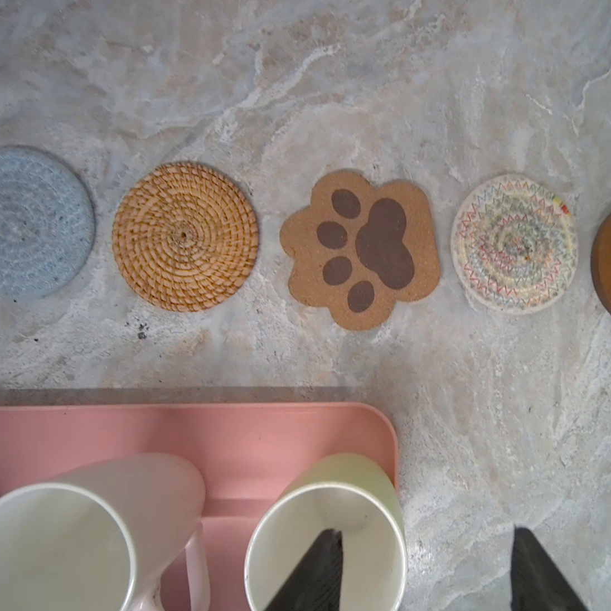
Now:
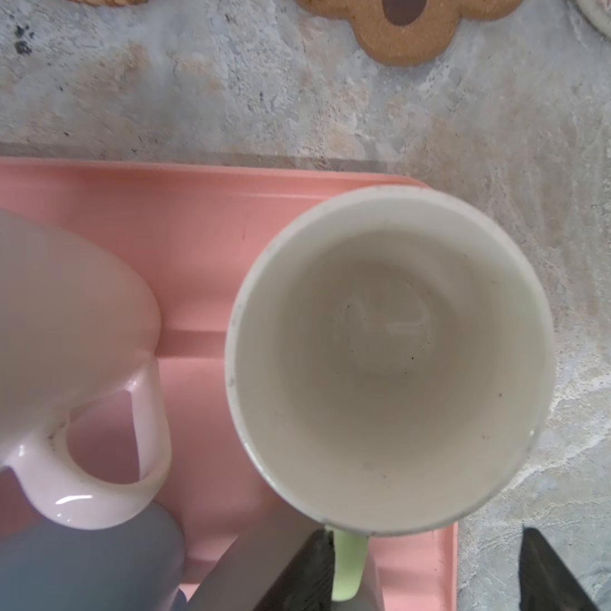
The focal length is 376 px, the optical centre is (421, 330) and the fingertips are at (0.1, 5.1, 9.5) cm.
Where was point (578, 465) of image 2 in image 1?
[491, 591]
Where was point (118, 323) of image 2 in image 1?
[182, 504]
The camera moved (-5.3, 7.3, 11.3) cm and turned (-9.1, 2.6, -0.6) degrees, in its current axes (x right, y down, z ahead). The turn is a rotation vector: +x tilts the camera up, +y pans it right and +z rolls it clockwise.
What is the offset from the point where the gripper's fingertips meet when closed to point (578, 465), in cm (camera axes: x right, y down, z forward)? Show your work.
Same point in image 1: (491, 591)
Lens distortion: small
Corrected for the turn = (491, 591) rotated by (9.1, -2.6, 0.6) degrees = (466, 510)
Disparity in x = 466 − 578 = -112 px
Pixels from centre = 466 − 421 = 45 px
Depth = (focal length × move right − pixels from centre × move ahead) ÷ disparity = (376 × (-5.3) − 45 × 11.3) ÷ (-112) = (-1992.8 − 508.5) ÷ (-112) = -2501.3 ÷ (-112) = 22.3 cm
Right of the camera ≈ 9.4 cm
Down from the camera ≈ 7.5 cm
From the fingertips = (right, down, depth) − fingertips = (9.4, 7.5, 22.3) − (0.1, 5.1, 9.5) = (9.3, 2.4, 12.8) cm
Is that point where the fingertips would close? no
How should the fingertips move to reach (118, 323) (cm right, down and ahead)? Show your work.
Same point in image 1: (182, 504)
Lens distortion: small, but non-square pixels can throw off triangulation
Depth ≈ 14.5 cm
Right of the camera = (x − centre x) × depth ÷ focal length = (118 − 421) × 14.5 ÷ 376 = -11.7 cm
Down from the camera = (y − centre y) × depth ÷ focal length = (323 − 330) × 14.5 ÷ 376 = -0.3 cm
From the fingertips = (right, down, depth) − fingertips = (-11.7, -0.3, 14.5) − (0.1, 5.1, 9.5) = (-11.8, -5.4, 5.0) cm
Is that point where the fingertips would close? no
